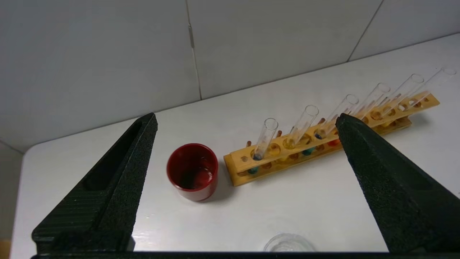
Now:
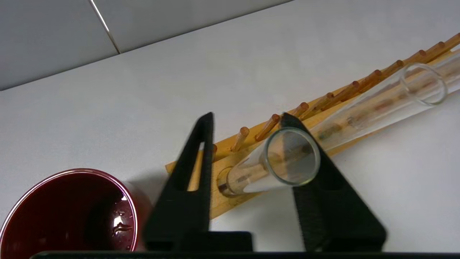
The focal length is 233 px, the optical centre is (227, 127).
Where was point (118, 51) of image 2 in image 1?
[201, 99]
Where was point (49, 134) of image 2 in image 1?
[166, 137]
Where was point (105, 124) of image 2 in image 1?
[193, 134]
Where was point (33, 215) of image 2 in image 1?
[175, 161]
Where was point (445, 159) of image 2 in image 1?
hidden
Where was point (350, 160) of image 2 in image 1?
[328, 165]
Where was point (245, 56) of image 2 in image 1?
[270, 104]
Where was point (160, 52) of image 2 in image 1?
[223, 100]
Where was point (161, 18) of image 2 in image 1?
[226, 83]
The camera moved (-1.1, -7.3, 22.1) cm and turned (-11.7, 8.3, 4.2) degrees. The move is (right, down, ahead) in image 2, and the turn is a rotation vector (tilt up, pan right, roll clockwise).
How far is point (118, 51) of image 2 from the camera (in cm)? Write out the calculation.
Same point in image 1: (201, 99)
Lens distortion: small
With the camera's turn undone = (201, 99) rotated by (11.7, -8.3, -4.2) degrees = (160, 51)
Parallax in x = 160 − 118 = 42 px
Pixels from centre = 160 − 227 = -67 px
Depth = (focal length × move right − pixels from centre × move ahead) / parallax = (233 × (-1.1) − (-67) × 22.1) / 42 = (-256.3 − (-1480.7)) / 42 = 1224.4 / 42 = 29.2 cm
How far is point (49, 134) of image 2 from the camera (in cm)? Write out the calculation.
Same point in image 1: (166, 137)
Lens distortion: small
With the camera's turn undone = (166, 137) rotated by (11.7, -8.3, -4.2) degrees = (126, 94)
Parallax in x = 126 − 49 = 77 px
Pixels from centre = 126 − 227 = -101 px
Depth = (focal length × move right − pixels from centre × move ahead) / parallax = (233 × (-1.1) − (-101) × 22.1) / 77 = (-256.3 − (-2232.1)) / 77 = 1975.8 / 77 = 25.7 cm
